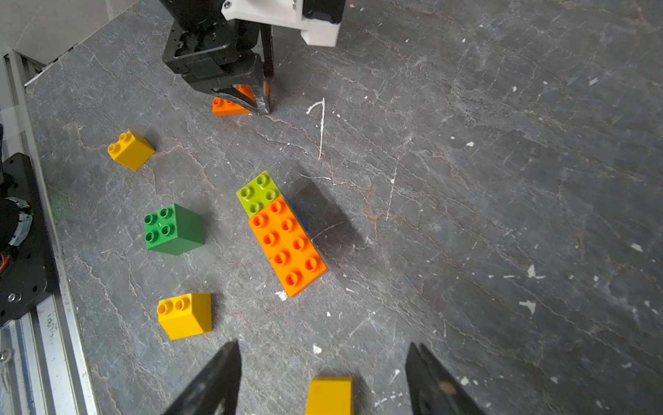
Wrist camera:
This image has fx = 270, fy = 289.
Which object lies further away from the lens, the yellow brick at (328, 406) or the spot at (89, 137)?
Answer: The spot at (89, 137).
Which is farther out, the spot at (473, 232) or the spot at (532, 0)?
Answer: The spot at (532, 0).
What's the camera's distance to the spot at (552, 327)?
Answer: ~204mm.
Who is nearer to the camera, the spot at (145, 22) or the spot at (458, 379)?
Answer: The spot at (458, 379).
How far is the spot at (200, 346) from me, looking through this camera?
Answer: ~243mm.
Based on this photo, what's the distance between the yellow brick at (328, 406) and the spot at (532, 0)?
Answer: ~410mm.
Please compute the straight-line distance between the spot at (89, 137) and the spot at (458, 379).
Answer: ~478mm.
